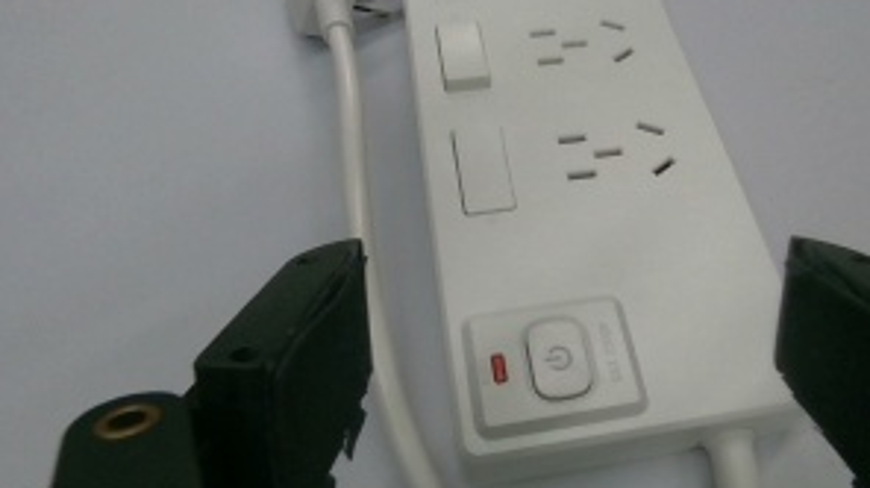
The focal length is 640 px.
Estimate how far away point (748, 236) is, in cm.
16.7
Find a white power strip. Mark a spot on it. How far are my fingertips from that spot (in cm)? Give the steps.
Where the fingertips would meet: pixel (560, 286), depth ≈ 11.4 cm
White power strip: pixel (606, 271), depth ≈ 16.1 cm
Forward = object depth - fingertip depth = 16.1 - 11.4 = 4.7 cm
Right of the fingertips ≈ 1.6 cm
Down from the fingertips ≈ -0.1 cm
Straight-line distance = √(forward² + right² + down²) = √(4.7² + 1.6² + (-0.1)²) = 5.0 cm
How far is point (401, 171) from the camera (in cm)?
20.6
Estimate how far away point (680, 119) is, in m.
0.187
